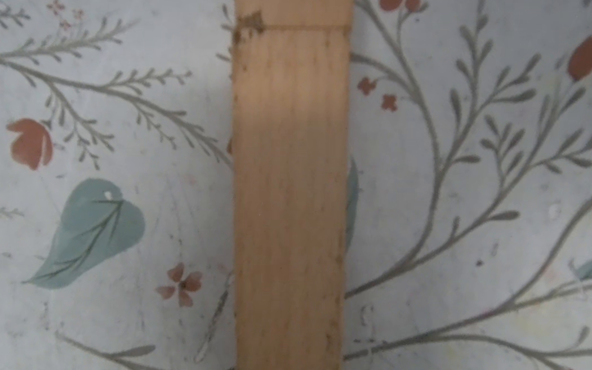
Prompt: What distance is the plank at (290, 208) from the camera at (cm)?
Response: 8.2

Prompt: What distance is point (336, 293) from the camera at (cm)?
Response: 8.3

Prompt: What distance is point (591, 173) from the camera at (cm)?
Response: 9.7

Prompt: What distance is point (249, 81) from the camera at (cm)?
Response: 8.3

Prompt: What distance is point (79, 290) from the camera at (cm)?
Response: 9.7

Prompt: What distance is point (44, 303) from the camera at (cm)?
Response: 9.7

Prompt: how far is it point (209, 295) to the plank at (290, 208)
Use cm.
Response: 3.4

